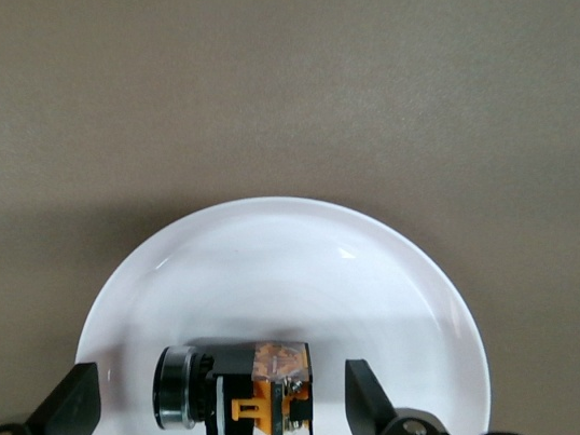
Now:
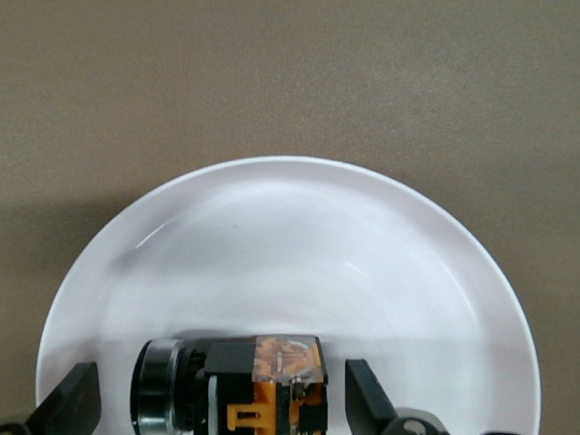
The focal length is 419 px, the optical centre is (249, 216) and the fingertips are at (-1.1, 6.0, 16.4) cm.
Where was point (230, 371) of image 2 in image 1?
[234, 372]
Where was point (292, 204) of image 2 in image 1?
[285, 232]
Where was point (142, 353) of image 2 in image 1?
[162, 358]
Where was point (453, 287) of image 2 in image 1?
[418, 298]
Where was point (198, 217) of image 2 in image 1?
[206, 244]
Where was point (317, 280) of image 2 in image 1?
[306, 293]
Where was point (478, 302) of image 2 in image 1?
[437, 310]
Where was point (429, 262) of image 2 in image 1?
[398, 278]
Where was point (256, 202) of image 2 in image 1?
[254, 231]
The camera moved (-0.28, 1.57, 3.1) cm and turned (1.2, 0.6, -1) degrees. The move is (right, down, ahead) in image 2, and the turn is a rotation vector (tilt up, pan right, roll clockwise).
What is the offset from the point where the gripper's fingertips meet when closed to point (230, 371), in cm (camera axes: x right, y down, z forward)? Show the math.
Match in image 1: (234, 372)
Lens distortion: small
With the camera's turn undone = (234, 372) rotated by (-1.2, -0.6, 1) degrees = (227, 382)
Parallax in y = 382 − 371 = 11 px
Pixels from centre = 382 − 216 = 166 px
Depth = (focal length × move down − pixels from centre × move ahead) / parallax = (419 × 1.57 − 166 × 3.1) / 11 = (657.83 − 514.6) / 11 = 143.23 / 11 = 13.0 cm
Right of the camera = (x − centre x) × depth / focal length = (230 − 249) × 13.0 / 419 = -0.6 cm
Down from the camera = (y − centre y) × depth / focal length = (371 − 216) × 13.0 / 419 = 4.8 cm
Offset = (right, down, depth) − fingertips = (-0.6, 4.8, 13.0) − (-1.1, 6.0, 16.4) = (0.5, -1.2, -3.4) cm
Would the fingertips close on that exact spot? maybe
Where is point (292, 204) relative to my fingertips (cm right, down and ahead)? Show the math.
Match in image 1: (285, 232)
Lens distortion: small
With the camera's turn undone = (285, 232) rotated by (-1.2, -0.6, 1) degrees = (280, 241)
Parallax in y = 241 − 204 = 37 px
Pixels from centre = 241 − 216 = 25 px
Depth = (focal length × move down − pixels from centre × move ahead) / parallax = (419 × 1.57 − 25 × 3.1) / 37 = (657.83 − 77.5) / 37 = 580.33 / 37 = 15.7 cm
Right of the camera = (x − centre x) × depth / focal length = (292 − 249) × 15.7 / 419 = 1.6 cm
Down from the camera = (y − centre y) × depth / focal length = (204 − 216) × 15.7 / 419 = -0.4 cm
Offset = (right, down, depth) − fingertips = (1.6, -0.4, 15.7) − (-1.1, 6.0, 16.4) = (2.7, -6.4, -0.7) cm
Would the fingertips close on that exact spot? no
